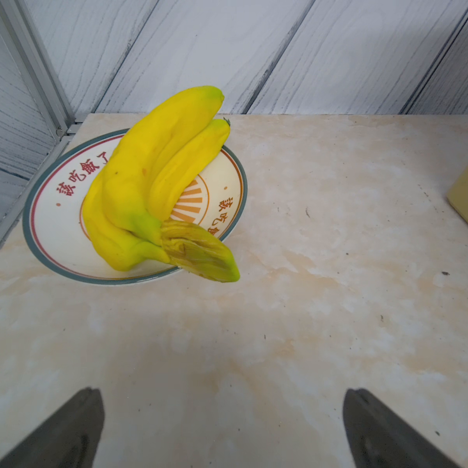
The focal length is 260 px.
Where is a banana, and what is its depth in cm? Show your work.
Pixel: (199, 151)
Edge pixels: (173, 156), (197, 174)
Apparent size = sqrt((197 - 173)^2 + (174 - 156)^2) = 30 px
True size ≈ 2.9 cm
Distance from the camera = focal length * true size / apparent size = 260 * 2.9 / 30 = 25.1 cm
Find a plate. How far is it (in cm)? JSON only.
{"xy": [209, 205], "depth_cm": 24.7}
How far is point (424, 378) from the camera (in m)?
0.167
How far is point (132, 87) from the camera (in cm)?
36.8
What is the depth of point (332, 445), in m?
0.148
